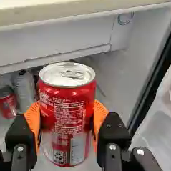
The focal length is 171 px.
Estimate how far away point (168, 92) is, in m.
0.294
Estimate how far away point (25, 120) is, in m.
0.155
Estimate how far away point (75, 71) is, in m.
0.163
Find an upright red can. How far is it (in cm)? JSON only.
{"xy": [65, 87], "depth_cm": 14.4}
